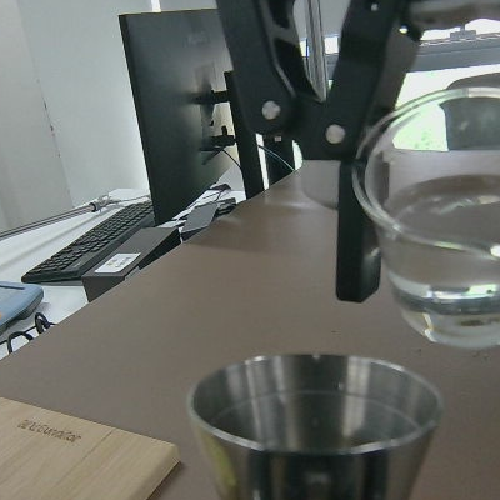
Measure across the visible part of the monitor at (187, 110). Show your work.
Actual span ~ 31.2 cm
Opposite edges: (169, 11), (202, 192)
Apparent span = sqrt((202 - 169)**2 + (192 - 11)**2) = 184 px
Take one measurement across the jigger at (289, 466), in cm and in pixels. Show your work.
Actual span ~ 8.5 cm
Opposite edges: (209, 466), (419, 466)
Apparent span = 419 - 209 = 210 px
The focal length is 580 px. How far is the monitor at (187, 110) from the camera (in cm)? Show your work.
Depth = focal length * actual span / apparent span = 580 * 31.2 / 184 = 98.3 cm
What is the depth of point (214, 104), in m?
1.149
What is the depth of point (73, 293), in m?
1.065
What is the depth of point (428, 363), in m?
0.548
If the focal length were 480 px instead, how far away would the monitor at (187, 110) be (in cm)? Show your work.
Depth = focal length * actual span / apparent span = 480 * 31.2 / 184 = 81.4 cm
